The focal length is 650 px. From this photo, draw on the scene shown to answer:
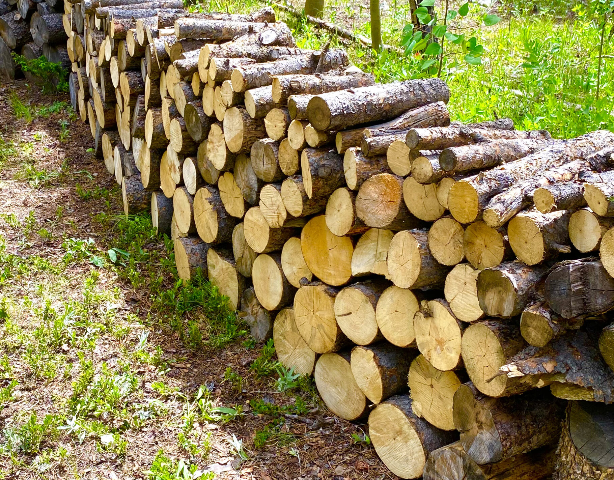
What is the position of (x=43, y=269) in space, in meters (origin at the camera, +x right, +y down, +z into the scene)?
(-1.91, 0.21, 4.64)

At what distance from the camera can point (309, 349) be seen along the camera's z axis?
375 cm

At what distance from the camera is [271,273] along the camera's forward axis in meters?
3.87

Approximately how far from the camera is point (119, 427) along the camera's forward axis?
344 cm

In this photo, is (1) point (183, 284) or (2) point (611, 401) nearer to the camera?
(2) point (611, 401)

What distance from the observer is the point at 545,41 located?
6.56 metres

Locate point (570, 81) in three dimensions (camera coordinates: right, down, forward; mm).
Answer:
(2233, -1347, 5683)

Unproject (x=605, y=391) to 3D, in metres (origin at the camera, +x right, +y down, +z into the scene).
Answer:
(1.04, 0.53, 2.37)

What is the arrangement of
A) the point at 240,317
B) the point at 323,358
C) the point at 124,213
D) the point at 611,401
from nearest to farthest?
the point at 611,401 < the point at 323,358 < the point at 240,317 < the point at 124,213

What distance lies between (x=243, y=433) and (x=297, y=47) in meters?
2.60

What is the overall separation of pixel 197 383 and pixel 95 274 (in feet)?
4.42

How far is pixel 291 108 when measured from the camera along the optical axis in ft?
10.9

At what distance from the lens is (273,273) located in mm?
3849

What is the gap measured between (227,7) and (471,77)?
325 centimetres

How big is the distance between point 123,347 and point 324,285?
1397 millimetres

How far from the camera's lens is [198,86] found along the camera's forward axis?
4.22m

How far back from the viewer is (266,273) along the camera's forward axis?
391cm

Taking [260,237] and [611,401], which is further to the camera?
[260,237]

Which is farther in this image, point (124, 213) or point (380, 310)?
point (124, 213)

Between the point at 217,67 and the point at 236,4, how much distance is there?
4577mm

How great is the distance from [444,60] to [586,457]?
4.69 metres

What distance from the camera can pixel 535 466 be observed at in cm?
282

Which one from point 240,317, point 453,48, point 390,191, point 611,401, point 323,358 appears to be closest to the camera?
point 611,401
